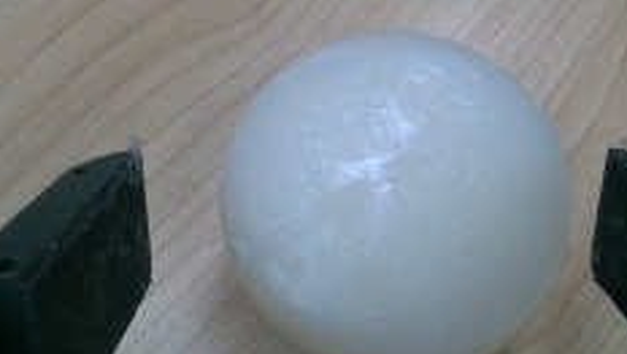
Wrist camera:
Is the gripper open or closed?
Open

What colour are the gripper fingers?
The gripper fingers are black.

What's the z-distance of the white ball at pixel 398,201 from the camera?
102mm

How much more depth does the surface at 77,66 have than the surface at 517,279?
54mm

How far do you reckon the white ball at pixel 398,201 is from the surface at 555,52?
75mm

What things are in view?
A ball, gripper fingers, a wood-grain surface

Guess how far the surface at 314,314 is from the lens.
101mm

